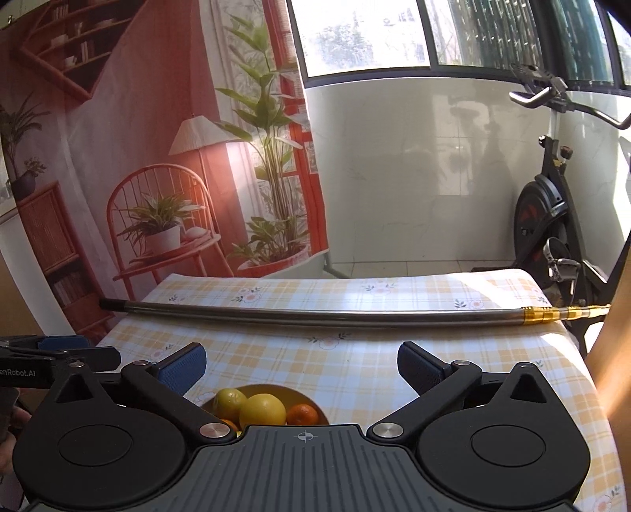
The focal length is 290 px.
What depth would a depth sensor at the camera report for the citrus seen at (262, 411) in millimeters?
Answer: 310 millimeters
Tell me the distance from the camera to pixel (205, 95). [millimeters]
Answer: 908 millimeters
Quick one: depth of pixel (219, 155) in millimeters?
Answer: 1032 millimeters
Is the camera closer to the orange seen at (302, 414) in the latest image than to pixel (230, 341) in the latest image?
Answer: yes
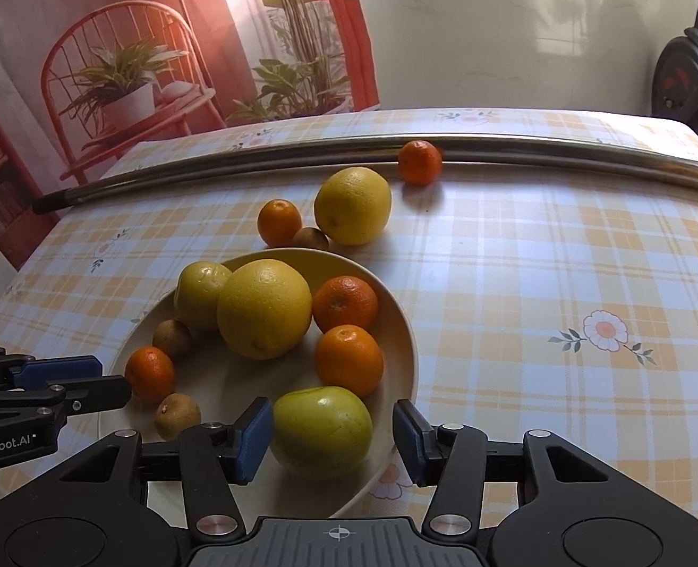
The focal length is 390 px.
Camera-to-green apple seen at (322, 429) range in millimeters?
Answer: 134 millimeters
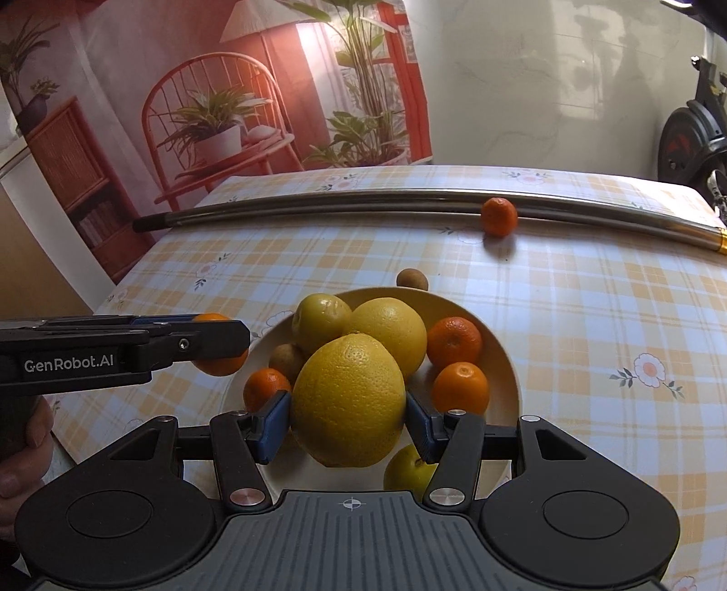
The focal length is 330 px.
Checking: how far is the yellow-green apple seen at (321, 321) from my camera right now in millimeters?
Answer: 236 millimeters
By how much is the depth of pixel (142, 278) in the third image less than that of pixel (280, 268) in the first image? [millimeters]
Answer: 881 millimeters
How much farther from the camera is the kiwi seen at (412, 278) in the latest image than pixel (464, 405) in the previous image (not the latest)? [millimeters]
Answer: 79 millimeters
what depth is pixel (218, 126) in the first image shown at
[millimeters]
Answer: 982 millimeters
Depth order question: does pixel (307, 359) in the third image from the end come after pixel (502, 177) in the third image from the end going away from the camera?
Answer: no
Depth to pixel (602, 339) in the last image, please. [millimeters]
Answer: 210 millimeters
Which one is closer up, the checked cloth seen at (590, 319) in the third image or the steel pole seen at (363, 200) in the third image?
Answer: the checked cloth
